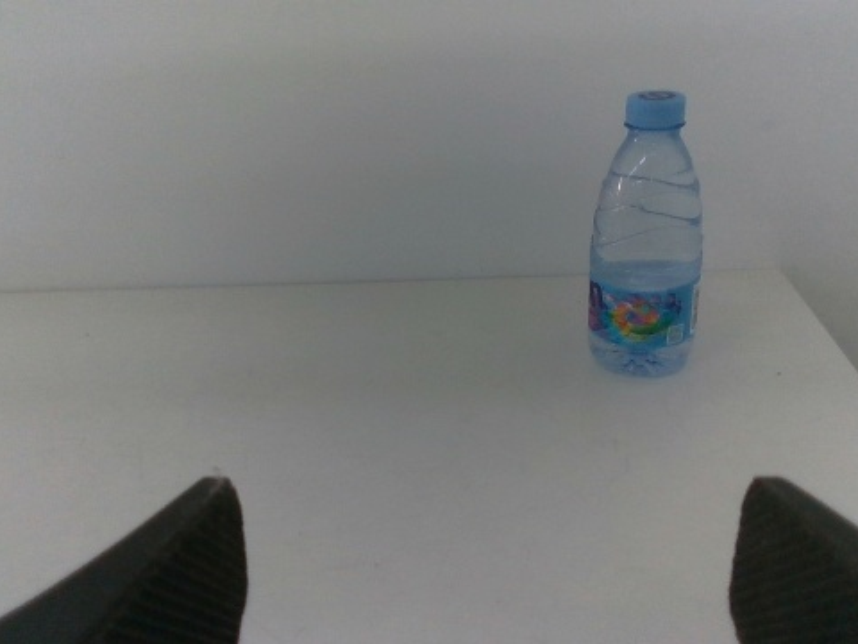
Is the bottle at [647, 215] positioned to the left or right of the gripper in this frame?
right
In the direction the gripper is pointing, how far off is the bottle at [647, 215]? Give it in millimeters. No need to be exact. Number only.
342
